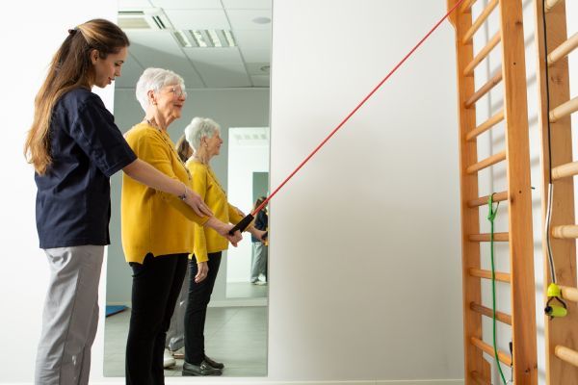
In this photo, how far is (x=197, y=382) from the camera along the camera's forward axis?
8.10ft

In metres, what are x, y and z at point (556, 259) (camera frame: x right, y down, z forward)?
(0.72, 0.18, 1.37)

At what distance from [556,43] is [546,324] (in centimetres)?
78

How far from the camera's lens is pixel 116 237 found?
2.56m

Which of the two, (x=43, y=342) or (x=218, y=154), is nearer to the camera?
(x=43, y=342)

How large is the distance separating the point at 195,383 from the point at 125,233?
1048mm

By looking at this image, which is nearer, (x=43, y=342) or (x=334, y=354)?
(x=43, y=342)

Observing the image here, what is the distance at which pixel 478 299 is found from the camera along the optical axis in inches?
86.6

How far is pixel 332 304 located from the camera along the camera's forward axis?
249cm

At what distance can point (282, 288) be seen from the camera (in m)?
2.50

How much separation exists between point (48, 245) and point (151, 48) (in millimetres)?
1520

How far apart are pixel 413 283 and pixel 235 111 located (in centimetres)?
124

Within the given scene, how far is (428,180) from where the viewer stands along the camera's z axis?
8.32 feet

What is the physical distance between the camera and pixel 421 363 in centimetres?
245

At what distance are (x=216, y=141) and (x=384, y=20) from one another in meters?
1.06

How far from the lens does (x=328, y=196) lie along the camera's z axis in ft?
8.30

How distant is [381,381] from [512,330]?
951 millimetres

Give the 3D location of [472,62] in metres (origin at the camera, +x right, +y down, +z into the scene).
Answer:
(0.78, -0.56, 2.16)

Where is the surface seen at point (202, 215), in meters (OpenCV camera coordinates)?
(-0.31, 0.08, 1.84)

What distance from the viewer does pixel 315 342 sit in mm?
2473

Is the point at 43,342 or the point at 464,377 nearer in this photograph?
the point at 43,342
